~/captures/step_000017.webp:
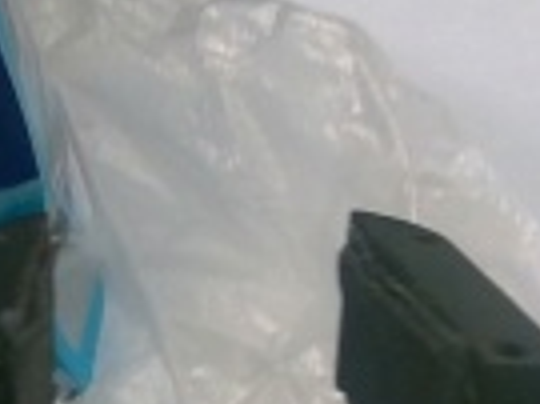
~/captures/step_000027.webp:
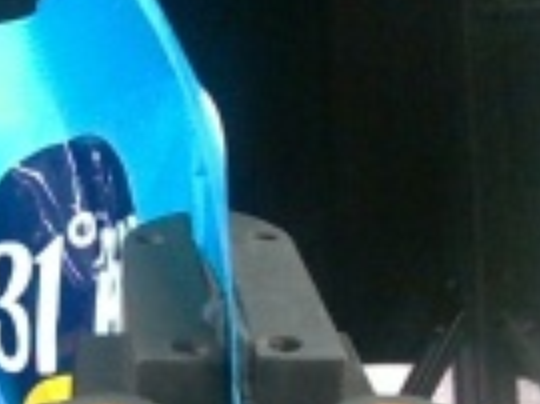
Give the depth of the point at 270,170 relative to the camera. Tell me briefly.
Depth: 1463 mm.
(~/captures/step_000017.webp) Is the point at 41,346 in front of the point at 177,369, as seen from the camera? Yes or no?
Yes.
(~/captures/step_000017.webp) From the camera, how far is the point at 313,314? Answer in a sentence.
I'd say 267 mm.
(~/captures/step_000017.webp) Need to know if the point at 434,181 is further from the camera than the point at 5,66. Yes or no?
Yes.
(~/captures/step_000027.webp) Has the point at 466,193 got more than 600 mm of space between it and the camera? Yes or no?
Yes.
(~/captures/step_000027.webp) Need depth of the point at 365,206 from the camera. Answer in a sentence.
It's roughly 1546 mm from the lens.
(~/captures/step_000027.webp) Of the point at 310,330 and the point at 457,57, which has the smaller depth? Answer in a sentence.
The point at 310,330 is the nearer one.
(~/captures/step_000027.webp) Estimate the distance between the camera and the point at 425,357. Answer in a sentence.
It's roughly 1572 mm from the lens.
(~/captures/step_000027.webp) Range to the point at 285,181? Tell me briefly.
Approximately 1488 mm.
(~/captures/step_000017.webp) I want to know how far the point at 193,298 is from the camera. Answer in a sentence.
Its depth is about 268 mm.
